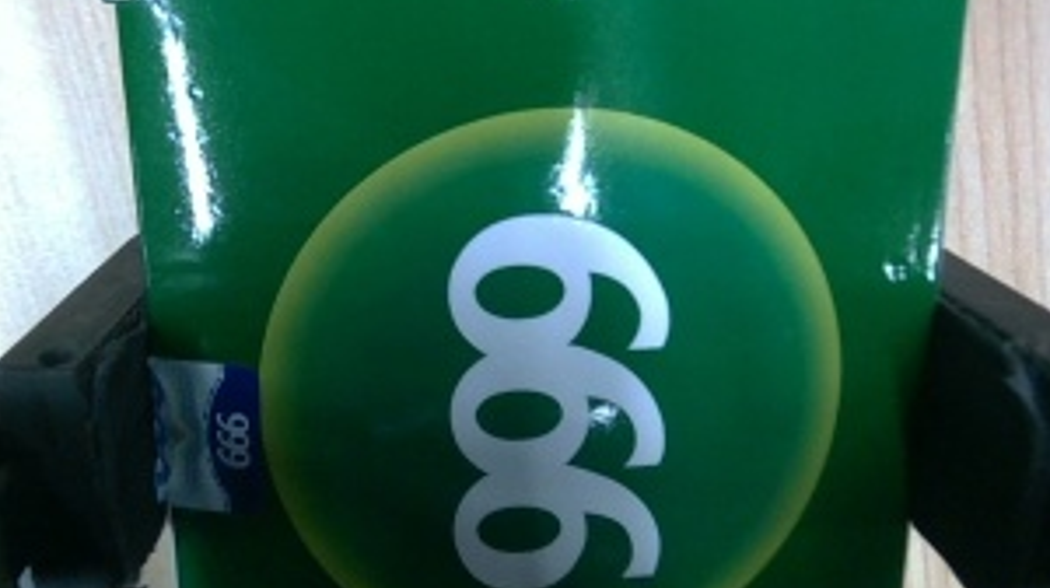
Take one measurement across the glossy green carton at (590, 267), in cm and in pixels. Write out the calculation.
Actual size ≈ 7.5 cm
Opposite edges: (148, 267), (932, 267)
Size in the image = 932 - 148 = 784 px
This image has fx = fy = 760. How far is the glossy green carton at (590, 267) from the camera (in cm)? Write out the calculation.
Distance from the camera = focal length · actual size / size in the image = 760 · 7.5 / 784 = 7.3 cm
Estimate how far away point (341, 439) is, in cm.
7.5
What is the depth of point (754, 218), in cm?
7.0
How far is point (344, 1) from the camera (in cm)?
6.6
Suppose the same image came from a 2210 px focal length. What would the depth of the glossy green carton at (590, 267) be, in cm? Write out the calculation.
Distance from the camera = focal length · actual size / size in the image = 2210 · 7.5 / 784 = 21.1 cm
